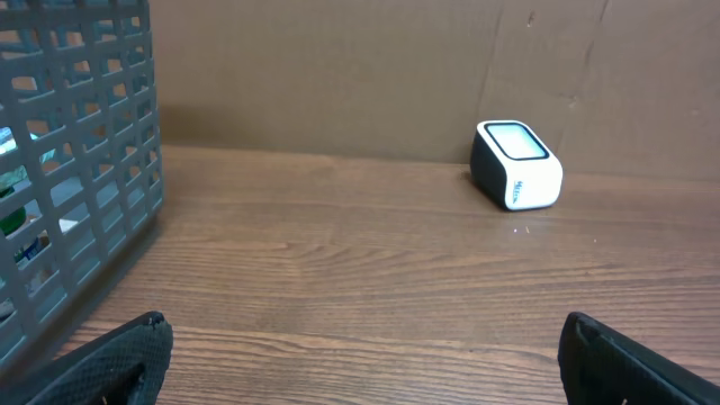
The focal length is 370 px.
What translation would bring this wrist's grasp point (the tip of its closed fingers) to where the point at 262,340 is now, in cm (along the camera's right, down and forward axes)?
(-7.9, 7.7, 20.0)

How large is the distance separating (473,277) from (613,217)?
0.266 meters

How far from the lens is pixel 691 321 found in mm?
338

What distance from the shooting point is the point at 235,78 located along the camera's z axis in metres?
0.583

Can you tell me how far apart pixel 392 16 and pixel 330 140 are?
0.214 m

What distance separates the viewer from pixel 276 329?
30.6cm

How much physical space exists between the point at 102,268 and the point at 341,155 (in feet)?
1.303

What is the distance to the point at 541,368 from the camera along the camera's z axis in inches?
11.29

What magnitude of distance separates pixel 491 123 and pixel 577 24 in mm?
185

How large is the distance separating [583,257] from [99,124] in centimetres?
48.5

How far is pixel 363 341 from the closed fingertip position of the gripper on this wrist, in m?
0.221

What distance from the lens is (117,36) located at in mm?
275

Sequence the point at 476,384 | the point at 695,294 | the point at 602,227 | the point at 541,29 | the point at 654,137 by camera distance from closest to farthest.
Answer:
the point at 476,384 < the point at 695,294 < the point at 602,227 < the point at 541,29 < the point at 654,137

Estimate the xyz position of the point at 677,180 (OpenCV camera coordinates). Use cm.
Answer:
(53.6, -3.9, 61.2)

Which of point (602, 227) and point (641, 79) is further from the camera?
point (641, 79)

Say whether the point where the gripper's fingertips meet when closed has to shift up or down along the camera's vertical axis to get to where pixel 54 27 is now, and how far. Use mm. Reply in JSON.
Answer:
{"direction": "up", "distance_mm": 139}

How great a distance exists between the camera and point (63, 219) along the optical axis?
263mm

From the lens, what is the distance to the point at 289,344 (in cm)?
29.4

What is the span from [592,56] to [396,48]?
0.291 meters

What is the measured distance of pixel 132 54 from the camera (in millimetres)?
298

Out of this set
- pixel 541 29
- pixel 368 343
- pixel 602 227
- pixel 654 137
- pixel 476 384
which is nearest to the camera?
pixel 476 384

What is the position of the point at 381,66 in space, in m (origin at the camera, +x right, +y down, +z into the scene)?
(0.032, -0.210, 0.562)

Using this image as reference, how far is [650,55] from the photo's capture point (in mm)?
534

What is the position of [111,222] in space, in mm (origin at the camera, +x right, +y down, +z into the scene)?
(-229, 17, 333)

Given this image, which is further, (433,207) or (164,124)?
(164,124)

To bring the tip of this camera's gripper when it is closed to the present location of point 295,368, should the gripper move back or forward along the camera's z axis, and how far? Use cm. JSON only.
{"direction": "forward", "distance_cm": 18.1}
